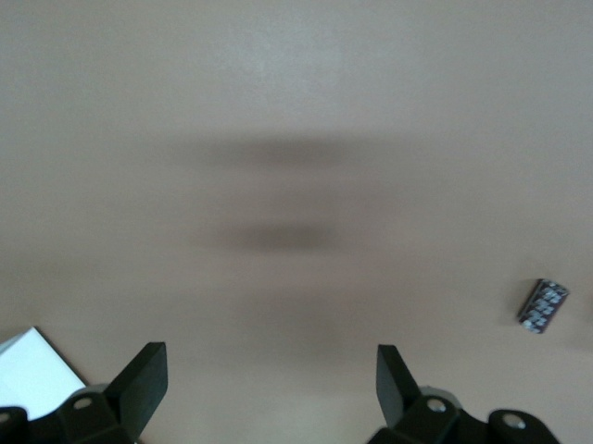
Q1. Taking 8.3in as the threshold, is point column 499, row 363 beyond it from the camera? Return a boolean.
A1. True

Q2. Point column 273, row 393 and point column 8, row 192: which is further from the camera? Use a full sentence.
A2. Comparing point column 273, row 393 with point column 8, row 192, the object at greater depth is point column 273, row 393.

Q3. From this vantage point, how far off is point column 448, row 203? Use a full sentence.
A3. The camera depth at point column 448, row 203 is 15.9in.

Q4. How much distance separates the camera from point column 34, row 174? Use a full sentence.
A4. Point column 34, row 174 is at a depth of 15.3in.

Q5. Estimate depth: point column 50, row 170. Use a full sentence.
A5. In this image, the depth of point column 50, row 170 is roughly 15.3in.

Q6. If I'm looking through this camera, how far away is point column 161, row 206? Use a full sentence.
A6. From the viewpoint of this photo, point column 161, row 206 is 15.9in away.

